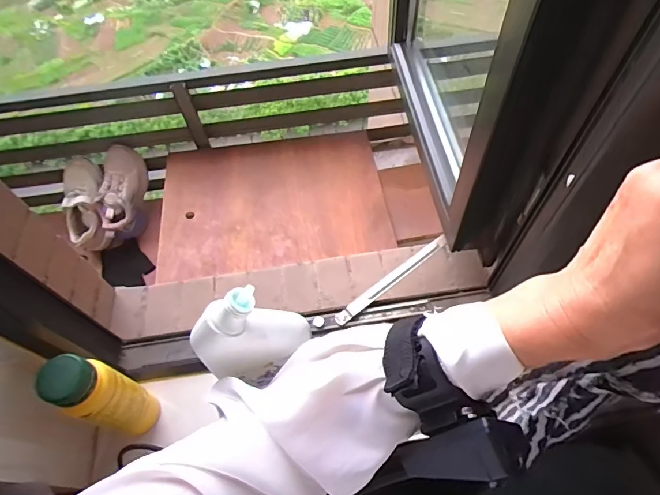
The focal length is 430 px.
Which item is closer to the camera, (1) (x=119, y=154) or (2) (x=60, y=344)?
(2) (x=60, y=344)

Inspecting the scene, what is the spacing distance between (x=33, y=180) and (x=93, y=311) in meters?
0.63

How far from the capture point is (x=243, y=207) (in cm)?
90.3

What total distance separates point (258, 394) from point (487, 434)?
0.518 feet

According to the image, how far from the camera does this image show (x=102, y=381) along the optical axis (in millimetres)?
374

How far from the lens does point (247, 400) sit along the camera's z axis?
301 mm

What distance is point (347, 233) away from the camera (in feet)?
2.85

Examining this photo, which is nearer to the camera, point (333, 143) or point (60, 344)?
point (60, 344)

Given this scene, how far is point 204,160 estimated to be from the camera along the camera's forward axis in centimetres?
99.0

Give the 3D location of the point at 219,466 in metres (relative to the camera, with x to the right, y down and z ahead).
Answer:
(-0.065, 0.128, 0.252)

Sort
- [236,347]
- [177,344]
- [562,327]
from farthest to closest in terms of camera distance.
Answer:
[177,344], [236,347], [562,327]

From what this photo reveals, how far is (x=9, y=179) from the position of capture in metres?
0.91

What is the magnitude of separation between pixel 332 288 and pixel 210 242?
0.37m

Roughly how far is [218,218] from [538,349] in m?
0.78

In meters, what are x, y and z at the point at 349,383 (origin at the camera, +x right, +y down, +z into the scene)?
(0.013, 0.087, 0.275)

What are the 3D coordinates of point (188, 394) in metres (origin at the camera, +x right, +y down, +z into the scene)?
(-0.163, 0.169, 0.496)

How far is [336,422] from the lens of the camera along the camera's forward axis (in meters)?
0.27

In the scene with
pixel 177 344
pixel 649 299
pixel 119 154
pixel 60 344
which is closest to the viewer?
pixel 649 299

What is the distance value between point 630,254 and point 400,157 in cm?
88.3

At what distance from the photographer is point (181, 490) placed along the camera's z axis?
0.23 m

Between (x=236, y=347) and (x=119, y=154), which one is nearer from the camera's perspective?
(x=236, y=347)

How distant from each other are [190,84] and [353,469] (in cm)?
83.9

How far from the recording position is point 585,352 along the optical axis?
0.21m
